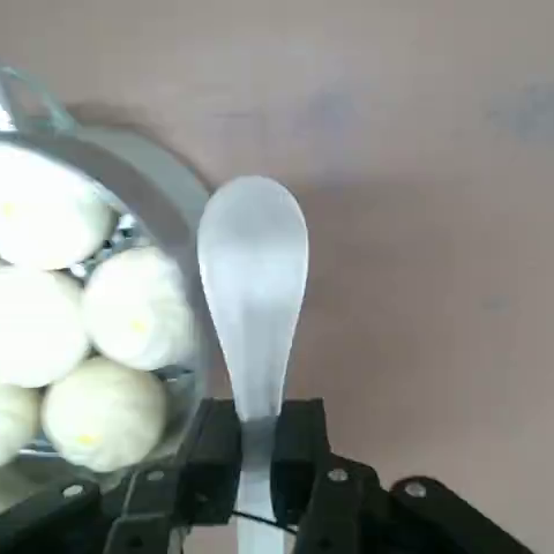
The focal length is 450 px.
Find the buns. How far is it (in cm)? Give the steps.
Pixel: (139, 309)
Opposite edges: (120, 252), (153, 369)
Size in pixels = √((153 − 120)² + (369 − 252)²) = 122 px
Physical size ≈ 7.4 cm
Depth = focal length × physical size ÷ size in pixels = 450 × 7.4 ÷ 122 = 27.3 cm
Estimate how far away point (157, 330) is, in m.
0.26
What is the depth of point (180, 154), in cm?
40.3
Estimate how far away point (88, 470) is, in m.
0.32
